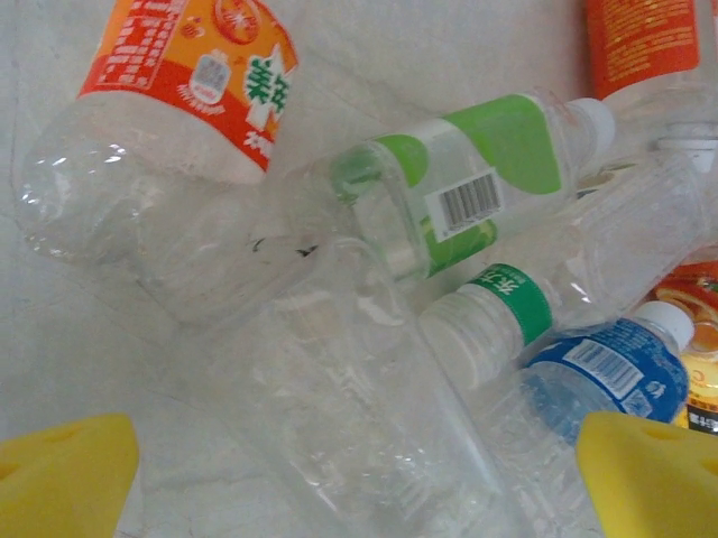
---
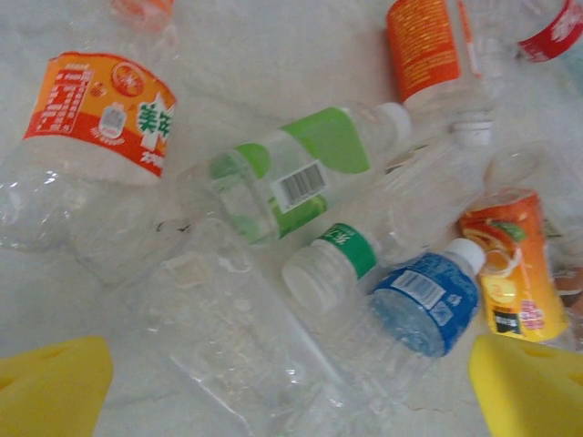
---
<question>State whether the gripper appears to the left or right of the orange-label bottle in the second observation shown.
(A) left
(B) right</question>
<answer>B</answer>
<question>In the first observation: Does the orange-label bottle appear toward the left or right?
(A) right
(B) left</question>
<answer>B</answer>
